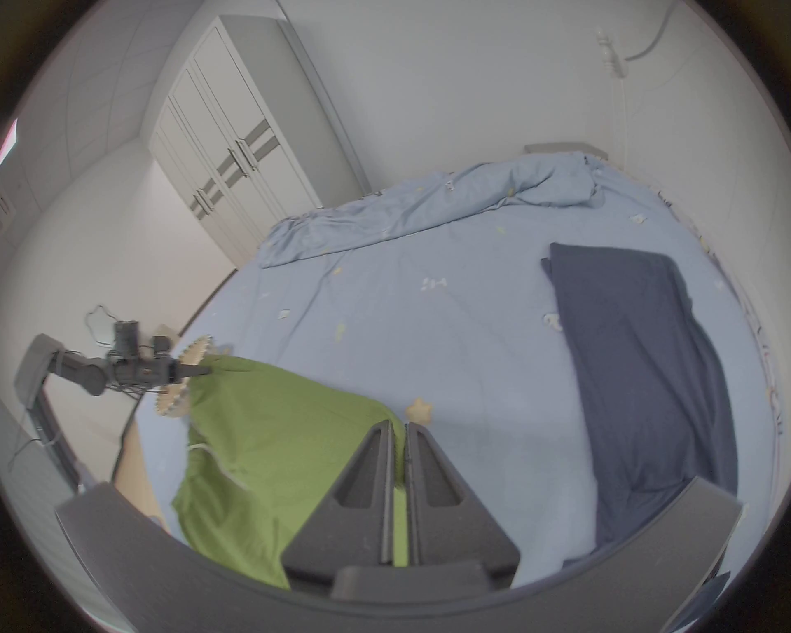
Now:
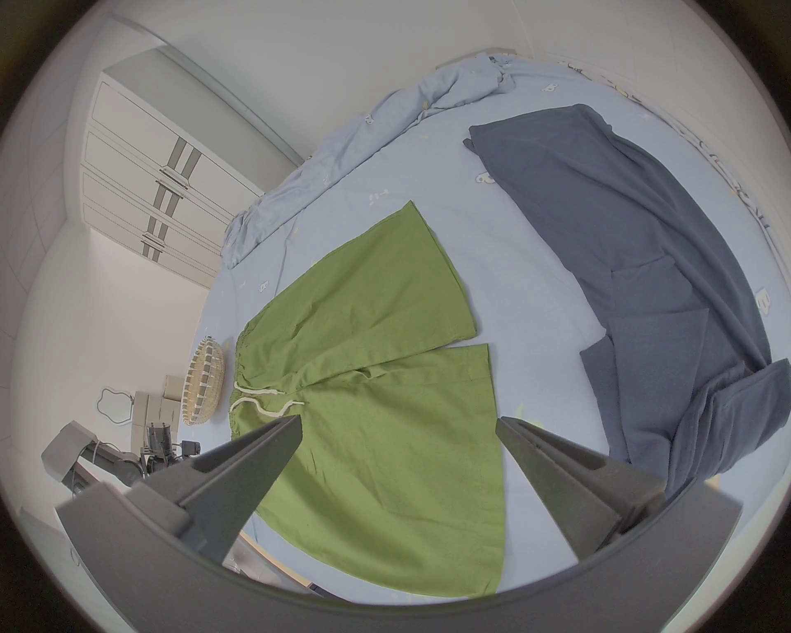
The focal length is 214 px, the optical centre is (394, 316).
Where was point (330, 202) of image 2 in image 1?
[381, 259]
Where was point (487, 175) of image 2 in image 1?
[556, 317]
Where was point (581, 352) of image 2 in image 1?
[565, 561]
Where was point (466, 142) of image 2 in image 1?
[544, 262]
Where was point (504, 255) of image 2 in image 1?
[542, 434]
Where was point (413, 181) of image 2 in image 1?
[475, 285]
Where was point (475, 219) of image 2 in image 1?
[527, 373]
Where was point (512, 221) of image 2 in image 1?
[564, 393]
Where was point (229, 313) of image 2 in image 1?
[241, 316]
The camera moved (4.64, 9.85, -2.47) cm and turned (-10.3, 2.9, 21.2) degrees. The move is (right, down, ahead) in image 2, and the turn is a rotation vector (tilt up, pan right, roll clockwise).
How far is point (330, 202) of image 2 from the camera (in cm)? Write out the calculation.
In image 1: (381, 259)
Lens distortion: too large to triangulate
Estimated depth ≈ 52.5 cm
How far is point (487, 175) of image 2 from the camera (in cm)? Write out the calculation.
In image 1: (556, 317)
Lens distortion: too large to triangulate
Estimated depth ≈ 28.6 cm
